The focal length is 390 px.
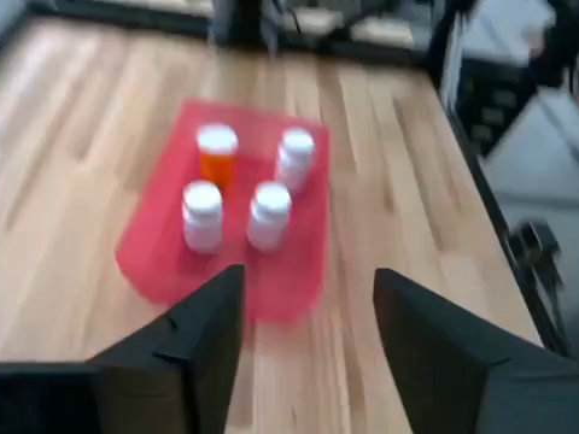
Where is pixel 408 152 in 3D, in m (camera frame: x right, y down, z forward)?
(0.179, -0.097, 0.593)

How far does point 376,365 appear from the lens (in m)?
0.377

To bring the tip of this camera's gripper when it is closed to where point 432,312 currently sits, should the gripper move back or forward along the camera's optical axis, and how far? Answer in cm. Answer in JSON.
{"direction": "back", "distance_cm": 3.0}

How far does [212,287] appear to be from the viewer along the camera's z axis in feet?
0.298

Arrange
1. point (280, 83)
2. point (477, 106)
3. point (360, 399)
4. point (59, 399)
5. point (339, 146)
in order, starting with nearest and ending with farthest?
1. point (59, 399)
2. point (360, 399)
3. point (339, 146)
4. point (280, 83)
5. point (477, 106)

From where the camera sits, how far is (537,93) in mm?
785

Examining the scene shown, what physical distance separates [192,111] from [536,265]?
449 mm

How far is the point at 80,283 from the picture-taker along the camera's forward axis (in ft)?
1.254

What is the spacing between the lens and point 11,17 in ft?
2.003

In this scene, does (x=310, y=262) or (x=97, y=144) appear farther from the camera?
(x=97, y=144)

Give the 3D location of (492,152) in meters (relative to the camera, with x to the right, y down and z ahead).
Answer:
(0.459, -0.146, 0.890)

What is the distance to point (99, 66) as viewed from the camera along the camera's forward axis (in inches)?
23.71

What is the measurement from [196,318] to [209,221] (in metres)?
0.321

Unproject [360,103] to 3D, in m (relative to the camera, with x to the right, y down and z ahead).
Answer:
(0.117, -0.190, 0.656)

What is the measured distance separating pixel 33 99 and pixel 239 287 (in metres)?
0.586

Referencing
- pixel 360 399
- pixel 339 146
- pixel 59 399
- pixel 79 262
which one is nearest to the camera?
pixel 59 399

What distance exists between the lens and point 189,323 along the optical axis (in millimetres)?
71

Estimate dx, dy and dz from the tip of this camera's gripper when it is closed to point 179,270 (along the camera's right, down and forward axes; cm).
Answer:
(-12.4, 3.6, 29.8)

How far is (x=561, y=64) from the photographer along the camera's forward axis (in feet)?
2.443

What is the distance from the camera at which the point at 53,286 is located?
1.233ft

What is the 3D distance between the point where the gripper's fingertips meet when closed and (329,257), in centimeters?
34.4

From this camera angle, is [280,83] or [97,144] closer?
[97,144]

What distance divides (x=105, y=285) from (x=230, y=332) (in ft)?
1.144

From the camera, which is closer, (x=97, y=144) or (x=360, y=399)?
(x=360, y=399)

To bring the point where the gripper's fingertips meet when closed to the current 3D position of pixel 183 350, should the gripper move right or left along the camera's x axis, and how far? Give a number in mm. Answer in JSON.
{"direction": "left", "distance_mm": 24}

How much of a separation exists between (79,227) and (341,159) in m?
0.348

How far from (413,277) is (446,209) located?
0.134 m
